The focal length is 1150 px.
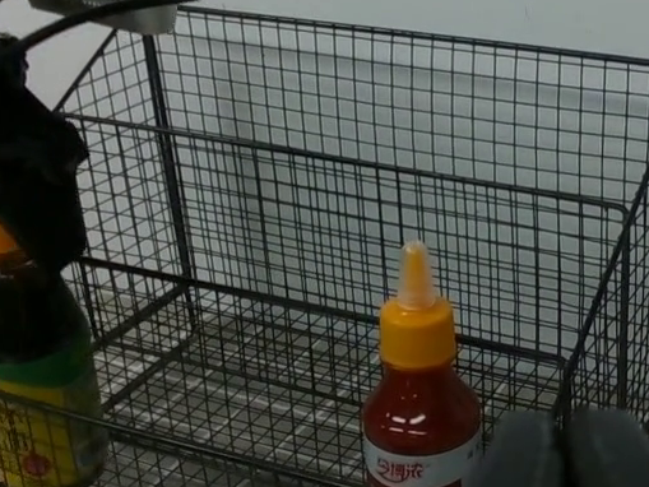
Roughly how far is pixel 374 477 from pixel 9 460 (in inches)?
8.84

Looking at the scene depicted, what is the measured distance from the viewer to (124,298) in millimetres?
906

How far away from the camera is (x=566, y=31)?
0.65 meters

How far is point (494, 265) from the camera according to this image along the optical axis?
73.5 centimetres

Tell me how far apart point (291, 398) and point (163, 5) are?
28.4cm

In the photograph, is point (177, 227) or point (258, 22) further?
point (177, 227)

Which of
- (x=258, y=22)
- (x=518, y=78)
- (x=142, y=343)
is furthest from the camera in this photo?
(x=142, y=343)

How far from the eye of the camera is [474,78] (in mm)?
691

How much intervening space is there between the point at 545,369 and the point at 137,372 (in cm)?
27.6

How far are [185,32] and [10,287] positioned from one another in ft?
0.83

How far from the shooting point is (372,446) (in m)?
0.51

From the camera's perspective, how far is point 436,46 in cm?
69.6

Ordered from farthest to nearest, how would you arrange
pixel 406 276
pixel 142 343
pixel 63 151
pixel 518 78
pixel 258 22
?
pixel 142 343, pixel 258 22, pixel 518 78, pixel 63 151, pixel 406 276

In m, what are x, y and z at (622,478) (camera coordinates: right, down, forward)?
(0.025, 0.020, 0.096)

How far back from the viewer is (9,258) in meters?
0.60

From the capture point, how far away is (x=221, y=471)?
2.382 feet

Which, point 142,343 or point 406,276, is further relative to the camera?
point 142,343

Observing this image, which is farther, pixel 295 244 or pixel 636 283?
pixel 295 244

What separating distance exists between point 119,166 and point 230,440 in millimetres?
230

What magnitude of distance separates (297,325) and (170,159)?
0.15m

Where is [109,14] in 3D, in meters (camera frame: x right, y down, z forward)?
(-0.102, -0.111, 0.582)

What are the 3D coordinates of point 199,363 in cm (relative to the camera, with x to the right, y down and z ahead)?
(-8.2, 8.1, 81.1)

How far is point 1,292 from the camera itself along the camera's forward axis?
1.987ft
